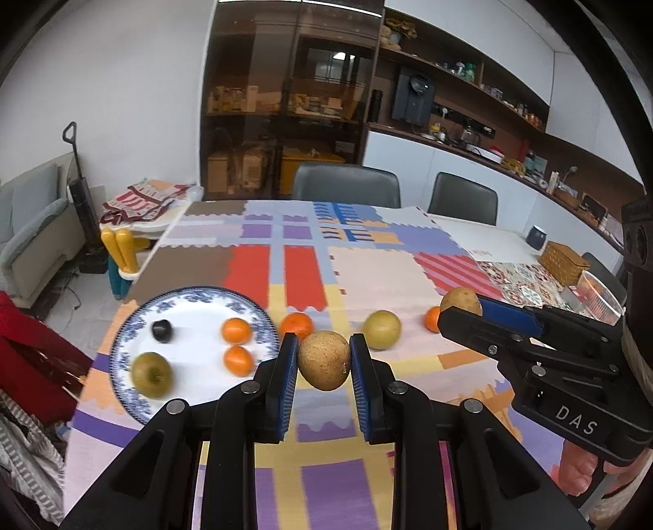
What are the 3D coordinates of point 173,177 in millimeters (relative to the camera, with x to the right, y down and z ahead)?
(-986, -653, 1339)

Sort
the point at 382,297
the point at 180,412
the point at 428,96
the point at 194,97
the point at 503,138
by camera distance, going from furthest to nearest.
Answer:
the point at 503,138 > the point at 428,96 > the point at 194,97 > the point at 382,297 > the point at 180,412

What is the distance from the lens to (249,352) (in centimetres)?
25.2

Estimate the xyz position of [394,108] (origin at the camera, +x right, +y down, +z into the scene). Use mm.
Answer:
(443, -1052, 1261)

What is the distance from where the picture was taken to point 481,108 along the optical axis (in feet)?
4.303

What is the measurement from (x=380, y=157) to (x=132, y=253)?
1.313m

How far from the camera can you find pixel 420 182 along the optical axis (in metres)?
1.230

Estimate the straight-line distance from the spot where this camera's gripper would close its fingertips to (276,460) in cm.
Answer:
14.9

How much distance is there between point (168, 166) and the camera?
1.283m

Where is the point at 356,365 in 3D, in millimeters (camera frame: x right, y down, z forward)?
(14, 37, 100)

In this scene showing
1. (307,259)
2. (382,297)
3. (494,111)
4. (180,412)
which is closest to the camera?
(180,412)

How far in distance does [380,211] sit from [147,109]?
1557 millimetres

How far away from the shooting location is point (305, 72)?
102.3cm

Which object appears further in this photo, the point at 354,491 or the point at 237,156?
the point at 237,156

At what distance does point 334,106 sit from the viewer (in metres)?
1.115

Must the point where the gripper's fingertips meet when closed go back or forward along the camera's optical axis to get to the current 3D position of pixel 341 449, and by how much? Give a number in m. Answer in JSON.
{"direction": "forward", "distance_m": 0.070}

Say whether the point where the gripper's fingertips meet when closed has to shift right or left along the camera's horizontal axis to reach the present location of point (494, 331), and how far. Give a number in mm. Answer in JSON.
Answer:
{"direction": "right", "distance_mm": 89}

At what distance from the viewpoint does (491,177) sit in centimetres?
125.2

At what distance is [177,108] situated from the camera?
1071 mm

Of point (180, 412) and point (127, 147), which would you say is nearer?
point (180, 412)

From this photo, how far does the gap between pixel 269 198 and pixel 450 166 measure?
104.1 centimetres

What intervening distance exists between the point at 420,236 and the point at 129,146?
5.805ft

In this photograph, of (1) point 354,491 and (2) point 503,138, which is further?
(2) point 503,138

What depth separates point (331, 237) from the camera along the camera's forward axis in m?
0.535

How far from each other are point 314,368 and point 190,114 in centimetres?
165.3

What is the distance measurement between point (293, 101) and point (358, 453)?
4.800 ft

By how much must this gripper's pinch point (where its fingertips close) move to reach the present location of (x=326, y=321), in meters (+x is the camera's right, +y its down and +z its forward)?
(0.004, 0.025, 0.207)
